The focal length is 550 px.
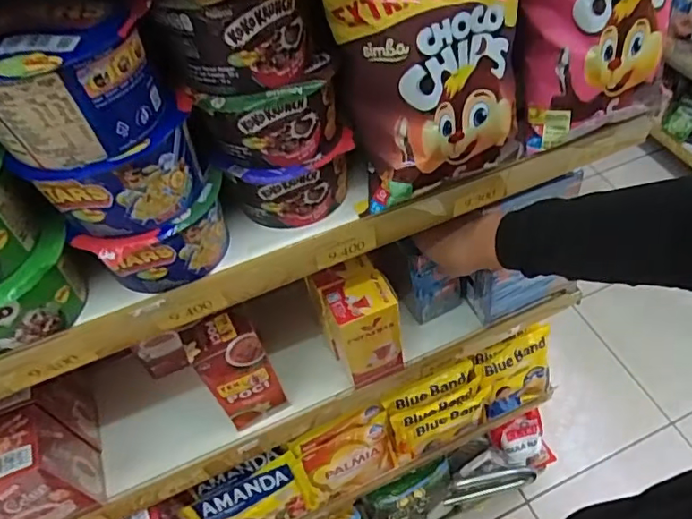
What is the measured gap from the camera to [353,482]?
0.772 metres

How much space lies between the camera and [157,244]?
389mm

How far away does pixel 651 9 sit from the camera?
1.328 feet

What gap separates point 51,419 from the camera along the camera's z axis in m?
0.560

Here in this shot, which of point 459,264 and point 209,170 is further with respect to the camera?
point 459,264

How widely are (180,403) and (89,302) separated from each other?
0.913 feet

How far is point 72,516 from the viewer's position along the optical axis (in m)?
0.560

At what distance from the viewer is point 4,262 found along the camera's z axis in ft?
1.196

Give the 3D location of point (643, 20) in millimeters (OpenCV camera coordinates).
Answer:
(226, -181, 403)

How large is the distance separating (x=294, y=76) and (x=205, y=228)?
12.1 cm

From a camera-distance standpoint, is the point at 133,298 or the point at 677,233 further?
the point at 133,298

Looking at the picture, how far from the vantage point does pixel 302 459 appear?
717mm

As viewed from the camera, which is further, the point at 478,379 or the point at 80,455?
the point at 478,379

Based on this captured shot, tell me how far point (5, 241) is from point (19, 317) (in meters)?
0.051

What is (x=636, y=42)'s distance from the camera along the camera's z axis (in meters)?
0.410

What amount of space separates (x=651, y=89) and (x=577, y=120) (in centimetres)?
7.5

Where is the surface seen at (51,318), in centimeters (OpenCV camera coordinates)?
(-19.3, 4.1, 39.9)

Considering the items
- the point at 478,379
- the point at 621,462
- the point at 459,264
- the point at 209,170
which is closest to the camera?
the point at 209,170

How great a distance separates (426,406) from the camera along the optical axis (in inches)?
29.10

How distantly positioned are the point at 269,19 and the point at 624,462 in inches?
45.97

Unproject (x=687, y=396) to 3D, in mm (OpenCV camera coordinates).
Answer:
(806, 323, 1174)

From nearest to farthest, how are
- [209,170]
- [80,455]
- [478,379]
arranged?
[209,170] < [80,455] < [478,379]

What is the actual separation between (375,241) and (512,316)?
278mm
